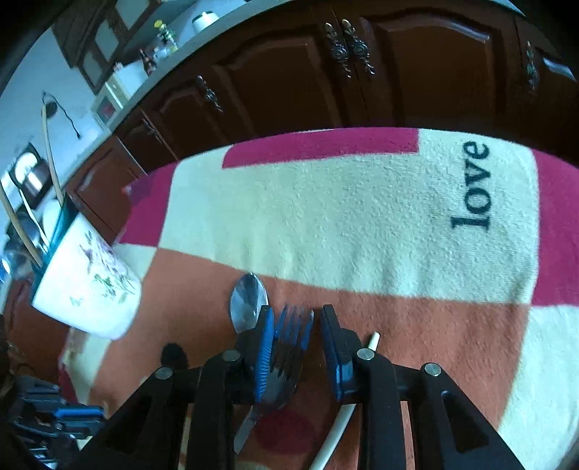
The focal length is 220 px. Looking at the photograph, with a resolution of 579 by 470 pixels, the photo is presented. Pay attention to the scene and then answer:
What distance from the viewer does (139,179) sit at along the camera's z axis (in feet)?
1.022

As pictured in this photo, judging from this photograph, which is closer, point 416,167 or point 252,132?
point 416,167

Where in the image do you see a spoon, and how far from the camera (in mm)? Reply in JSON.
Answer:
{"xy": [248, 304], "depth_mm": 137}

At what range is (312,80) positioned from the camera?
0.399 metres

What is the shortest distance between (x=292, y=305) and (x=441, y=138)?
139 mm

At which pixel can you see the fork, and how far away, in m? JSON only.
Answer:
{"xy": [290, 336], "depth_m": 0.118}

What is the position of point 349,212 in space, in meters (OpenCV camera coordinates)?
(0.035, -0.027, 0.130)

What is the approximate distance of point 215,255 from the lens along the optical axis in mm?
184

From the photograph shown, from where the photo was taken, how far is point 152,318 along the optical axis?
17.8 cm

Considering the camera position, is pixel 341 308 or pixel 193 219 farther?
pixel 193 219

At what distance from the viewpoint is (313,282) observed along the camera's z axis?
13.6cm

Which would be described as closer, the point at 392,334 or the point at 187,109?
the point at 392,334

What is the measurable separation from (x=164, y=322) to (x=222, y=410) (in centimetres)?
15.1

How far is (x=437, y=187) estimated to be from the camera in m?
0.100

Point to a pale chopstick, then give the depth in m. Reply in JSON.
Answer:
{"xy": [338, 434], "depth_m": 0.082}

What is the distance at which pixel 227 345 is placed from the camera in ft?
0.445

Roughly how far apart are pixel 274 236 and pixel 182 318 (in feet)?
0.334

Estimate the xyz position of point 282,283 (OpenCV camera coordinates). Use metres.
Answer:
(-0.006, 0.017, 0.145)

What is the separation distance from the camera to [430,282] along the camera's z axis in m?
0.102

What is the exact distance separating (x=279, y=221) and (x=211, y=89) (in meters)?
0.615
